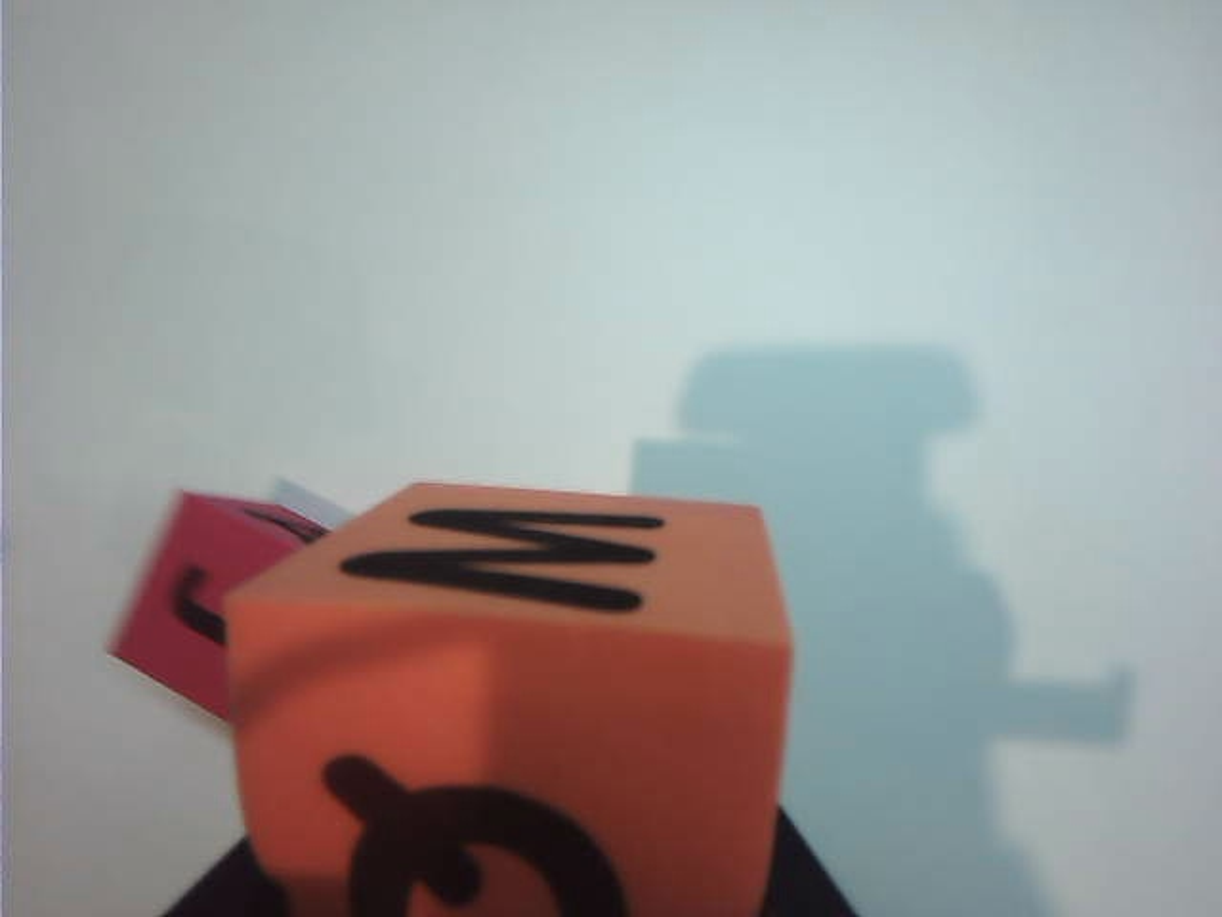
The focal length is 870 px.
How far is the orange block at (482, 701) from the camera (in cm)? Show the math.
Actual size ≈ 5.0 cm
Endpoints: (231, 701), (785, 701)
Apparent size = 785 - 231 = 554 px
Distance = focal length × actual size / apparent size = 870 × 5.0 / 554 = 7.9 cm
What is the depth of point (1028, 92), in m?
0.271
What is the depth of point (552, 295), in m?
0.289
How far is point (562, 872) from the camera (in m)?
0.080
